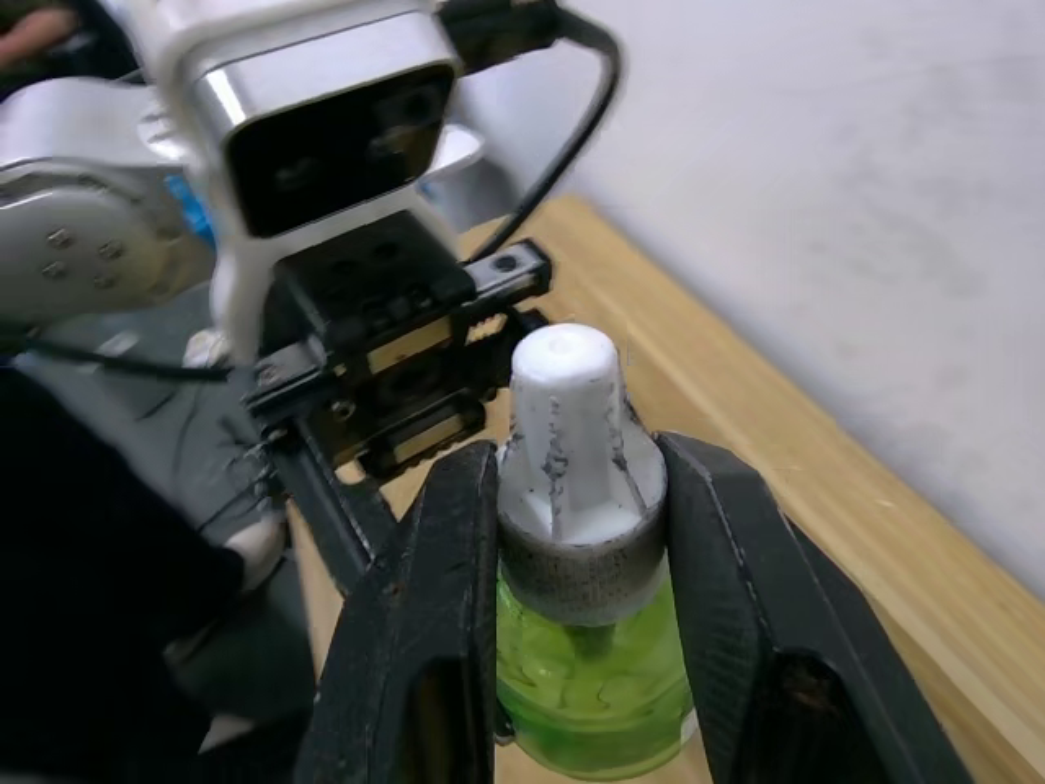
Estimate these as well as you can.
Judging by eye, the bottle at [593, 686] is 9.8 centimetres from the camera.
To fit around the white cap at [582, 469], the fingers should spread 2.3 centimetres.
The white cap at [582, 469] and the bottle at [593, 686] are 3.8 centimetres apart.
The image puts the white cap at [582, 469] at a depth of 8.3 centimetres.
